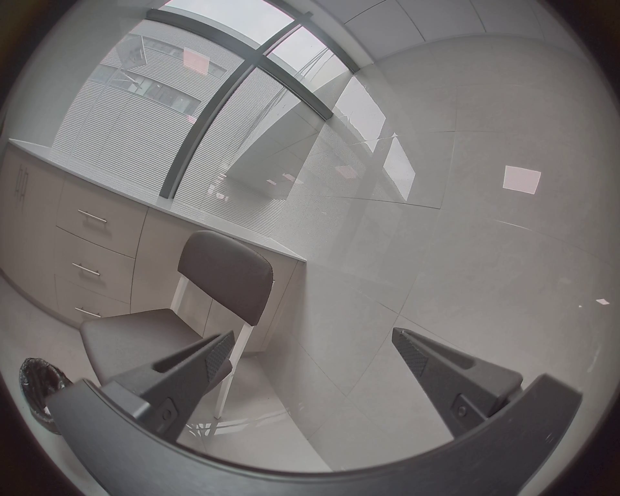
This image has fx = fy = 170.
- Can you tell me which is farther away, the surface at [256, 130] or the surface at [464, 268]? Format: JSON
- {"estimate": "surface at [256, 130]"}
- Depth-wise, which is further back, the surface at [388, 138] or the surface at [259, 284]? Format: JSON
- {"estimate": "surface at [388, 138]"}
- How far does the surface at [405, 287] lie from the point of view of this shot? I need it in mm. Format: JSON
- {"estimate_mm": 519}
- Tell me the distance from the camera to the surface at [309, 105]. I need it in mm. Format: JSON
- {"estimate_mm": 1187}
- Compute the depth of the surface at [319, 134] in camera coordinates. I need it in mm. Format: JSON
- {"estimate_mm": 1332}
- Judging from the image, how far is the surface at [405, 287] from the surface at [259, 284]? I need it in mm. Format: JSON
- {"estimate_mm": 475}
- distance from the surface at [309, 105] to the surface at [388, 138]? I need it in mm. Format: JSON
- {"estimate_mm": 894}
